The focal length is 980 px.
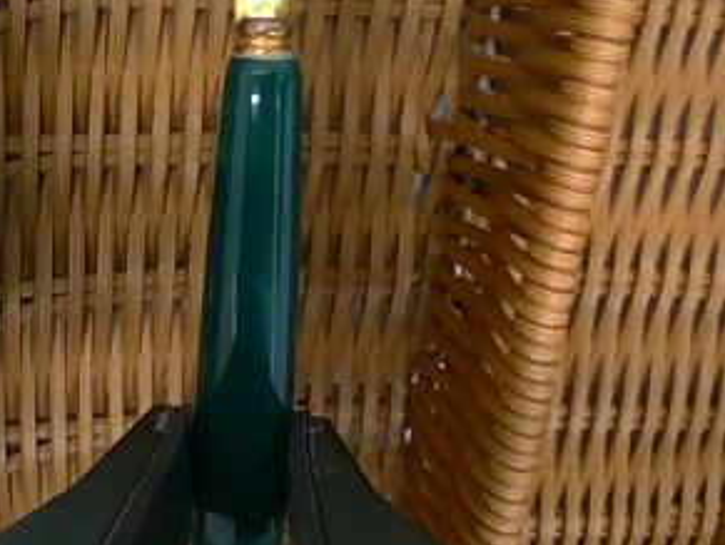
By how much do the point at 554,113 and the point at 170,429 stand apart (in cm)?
6.9

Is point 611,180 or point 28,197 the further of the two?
point 611,180

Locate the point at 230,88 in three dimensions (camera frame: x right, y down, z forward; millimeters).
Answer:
(-18, -25, 133)

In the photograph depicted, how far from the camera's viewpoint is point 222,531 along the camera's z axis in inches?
5.53

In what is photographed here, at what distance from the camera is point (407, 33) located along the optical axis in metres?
0.177

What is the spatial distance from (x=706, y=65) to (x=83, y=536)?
15.6 cm

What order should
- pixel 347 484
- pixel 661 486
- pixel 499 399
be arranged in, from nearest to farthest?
pixel 347 484 → pixel 499 399 → pixel 661 486

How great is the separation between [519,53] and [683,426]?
0.108 m

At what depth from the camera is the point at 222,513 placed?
0.459ft

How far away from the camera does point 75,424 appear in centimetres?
18.4

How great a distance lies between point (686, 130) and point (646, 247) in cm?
2.4

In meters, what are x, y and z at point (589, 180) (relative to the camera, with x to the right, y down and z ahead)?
(0.031, -0.012, 0.138)

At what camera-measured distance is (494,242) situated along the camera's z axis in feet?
0.523

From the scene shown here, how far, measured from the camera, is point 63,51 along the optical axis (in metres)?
0.162

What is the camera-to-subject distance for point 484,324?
0.535 ft

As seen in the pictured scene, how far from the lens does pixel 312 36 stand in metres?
0.172

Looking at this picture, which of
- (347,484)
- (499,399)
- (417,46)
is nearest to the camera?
(347,484)

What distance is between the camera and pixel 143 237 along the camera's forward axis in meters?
0.176

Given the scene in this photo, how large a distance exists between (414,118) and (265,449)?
2.86 inches

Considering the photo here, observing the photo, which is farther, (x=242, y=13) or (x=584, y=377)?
(x=584, y=377)

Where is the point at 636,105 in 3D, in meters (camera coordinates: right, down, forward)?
(0.052, -0.032, 0.196)

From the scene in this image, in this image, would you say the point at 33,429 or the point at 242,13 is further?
the point at 33,429
